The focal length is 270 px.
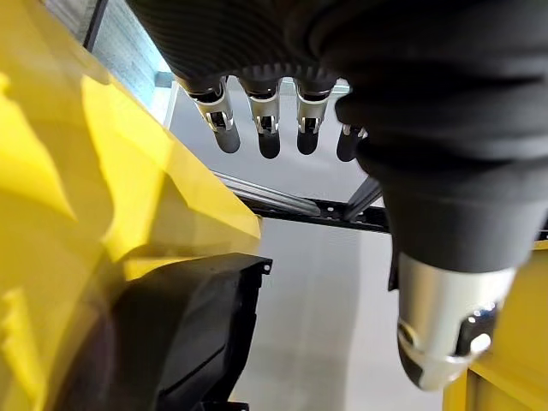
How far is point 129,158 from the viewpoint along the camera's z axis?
0.119 metres

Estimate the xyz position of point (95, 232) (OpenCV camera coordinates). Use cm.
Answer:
(-7.2, 0.5, 10.5)

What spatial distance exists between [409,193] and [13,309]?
113 mm

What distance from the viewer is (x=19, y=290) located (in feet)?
0.260

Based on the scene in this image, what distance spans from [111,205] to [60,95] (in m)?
0.043

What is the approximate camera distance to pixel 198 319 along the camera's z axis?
15.9 centimetres

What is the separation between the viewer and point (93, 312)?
0.107m

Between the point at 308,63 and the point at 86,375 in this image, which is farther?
the point at 86,375

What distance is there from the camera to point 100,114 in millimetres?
101

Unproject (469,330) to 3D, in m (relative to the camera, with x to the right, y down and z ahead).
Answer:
(0.048, 0.028, 0.068)

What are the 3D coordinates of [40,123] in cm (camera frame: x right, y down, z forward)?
(-7.2, -2.9, 8.0)

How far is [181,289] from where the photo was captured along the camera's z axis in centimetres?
11.0

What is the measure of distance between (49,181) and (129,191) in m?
0.037

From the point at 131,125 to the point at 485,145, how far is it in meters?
0.127

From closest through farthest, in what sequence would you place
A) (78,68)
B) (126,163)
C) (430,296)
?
(430,296), (78,68), (126,163)

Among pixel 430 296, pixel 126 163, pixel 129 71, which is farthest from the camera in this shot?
pixel 129 71

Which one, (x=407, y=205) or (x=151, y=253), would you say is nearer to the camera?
(x=407, y=205)

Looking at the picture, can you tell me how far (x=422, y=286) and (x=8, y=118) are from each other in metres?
0.118

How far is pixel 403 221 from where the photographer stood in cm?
6.4

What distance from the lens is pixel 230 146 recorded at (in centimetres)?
19.4

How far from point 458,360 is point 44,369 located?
0.421 feet

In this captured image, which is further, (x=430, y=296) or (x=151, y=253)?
(x=151, y=253)

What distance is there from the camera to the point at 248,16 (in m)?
0.064
